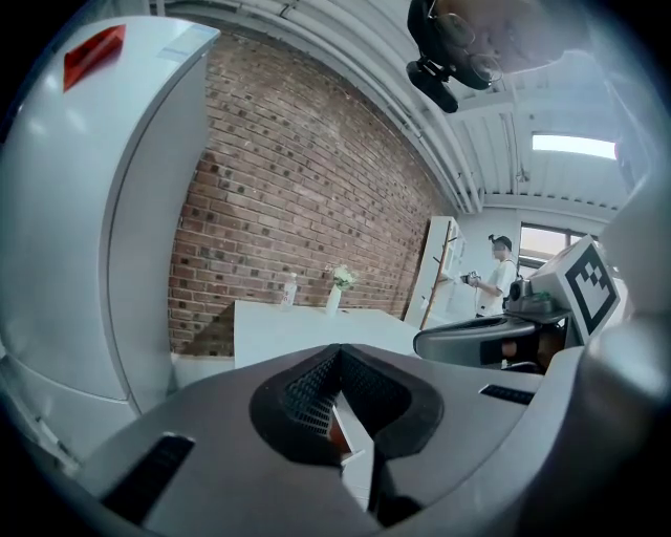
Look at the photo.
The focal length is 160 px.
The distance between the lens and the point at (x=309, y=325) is 30.1 inches.
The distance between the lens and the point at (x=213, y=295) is 27.1 inches.
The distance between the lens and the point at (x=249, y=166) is 26.3 inches.
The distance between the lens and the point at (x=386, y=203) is 50.6 inches.
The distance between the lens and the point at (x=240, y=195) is 26.8 inches.
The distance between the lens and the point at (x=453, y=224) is 61.6 inches.
